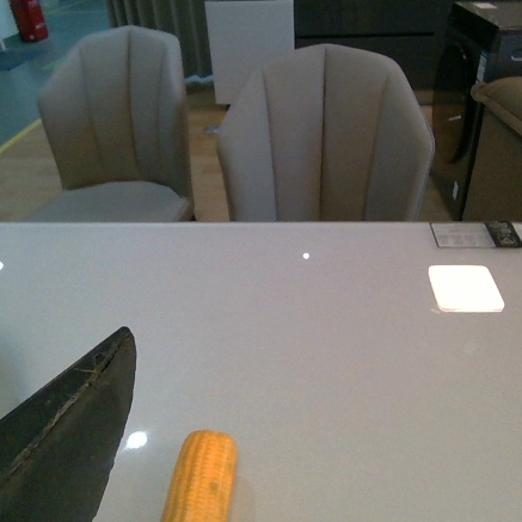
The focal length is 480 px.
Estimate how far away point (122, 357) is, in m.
0.092
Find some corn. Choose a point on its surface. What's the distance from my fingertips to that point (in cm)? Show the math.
Where the fingertips would meet: pixel (329, 347), depth ≈ 10.0 cm
Corn: pixel (204, 468), depth ≈ 38.3 cm
Ahead = object depth - fingertip depth = 38.3 - 10.0 = 28.3 cm
Right of the fingertips ≈ -7.8 cm
Down from the fingertips ≈ 16.2 cm
Straight-line distance = √(ahead² + right² + down²) = √(28.3² + (-7.8)² + 16.2²) = 33.5 cm
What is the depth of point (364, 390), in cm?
52.6
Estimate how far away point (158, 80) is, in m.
1.264
